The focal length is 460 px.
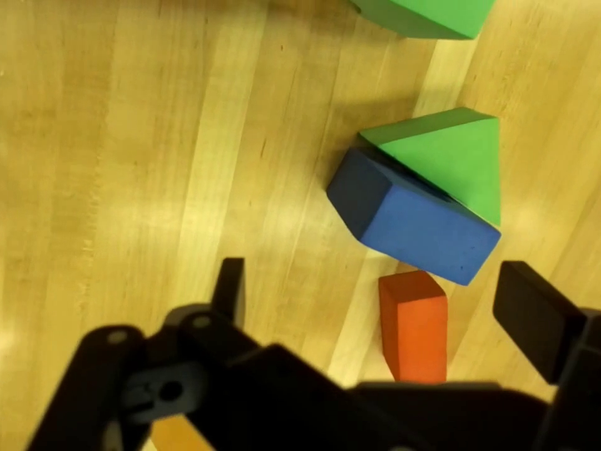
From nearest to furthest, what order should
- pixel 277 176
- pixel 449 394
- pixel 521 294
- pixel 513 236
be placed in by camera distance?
pixel 449 394
pixel 521 294
pixel 277 176
pixel 513 236

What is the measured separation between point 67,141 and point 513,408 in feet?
0.864

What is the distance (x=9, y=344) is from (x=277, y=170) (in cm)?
21.7

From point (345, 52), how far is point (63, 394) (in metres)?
0.244

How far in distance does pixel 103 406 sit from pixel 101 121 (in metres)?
0.219

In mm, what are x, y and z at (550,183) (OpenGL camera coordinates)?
(181, 30, -339)

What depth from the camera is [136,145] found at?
0.897 ft

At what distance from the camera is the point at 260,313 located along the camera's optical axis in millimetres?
335

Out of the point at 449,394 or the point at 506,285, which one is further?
the point at 506,285

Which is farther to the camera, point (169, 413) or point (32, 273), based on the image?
point (32, 273)

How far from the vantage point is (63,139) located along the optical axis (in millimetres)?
264

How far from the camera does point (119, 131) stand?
269 millimetres

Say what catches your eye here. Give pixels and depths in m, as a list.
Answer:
- green triangular block (456, 157): 0.273 m
- red block (422, 339): 0.322 m
- blue block (428, 232): 0.244 m

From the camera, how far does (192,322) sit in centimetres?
11.1

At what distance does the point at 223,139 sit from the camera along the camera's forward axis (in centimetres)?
28.2

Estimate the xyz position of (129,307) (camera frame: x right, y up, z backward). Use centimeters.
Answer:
(-11.8, -5.6, -31.3)

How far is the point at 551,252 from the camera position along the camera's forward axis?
0.364 metres

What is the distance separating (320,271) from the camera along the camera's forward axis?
1.083 ft
